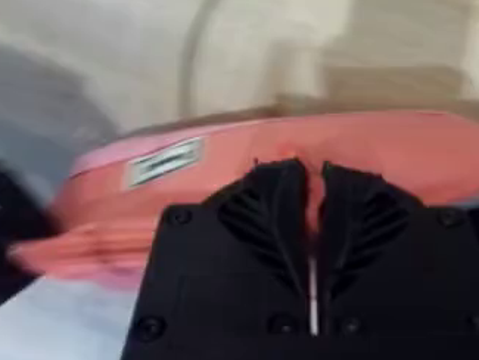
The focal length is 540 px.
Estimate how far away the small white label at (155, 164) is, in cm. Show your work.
Real size ≈ 3.8 cm
Endpoints: (125, 176), (200, 147)
Size in the image = √((200 − 125)² + (176 − 147)²) = 80 px
Distance from the camera = focal length × real size / size in the image = 540 × 3.8 / 80 = 25.6 cm
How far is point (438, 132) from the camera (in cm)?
21.5
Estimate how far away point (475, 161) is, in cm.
20.6
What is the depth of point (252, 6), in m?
0.275
